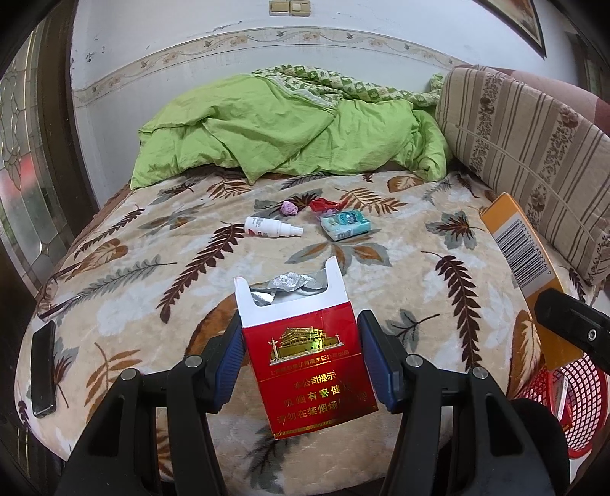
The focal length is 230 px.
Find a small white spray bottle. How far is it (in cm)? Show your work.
Location: (273, 228)
Opposite edges: (244, 224), (302, 233)
Size in the image = sqrt((302 - 244)**2 + (233 - 224)**2) = 59 px
Actual size ~ 10.1 cm
Distance = focal length * actual size / size in the image = 230 * 10.1 / 59 = 39.4 cm
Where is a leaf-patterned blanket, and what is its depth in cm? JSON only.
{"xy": [439, 275], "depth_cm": 30.5}
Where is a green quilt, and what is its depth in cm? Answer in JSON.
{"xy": [286, 134], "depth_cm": 58.8}
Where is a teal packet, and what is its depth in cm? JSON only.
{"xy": [343, 226], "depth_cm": 38.8}
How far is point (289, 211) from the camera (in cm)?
45.3
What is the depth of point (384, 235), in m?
0.395
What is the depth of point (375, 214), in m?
0.452
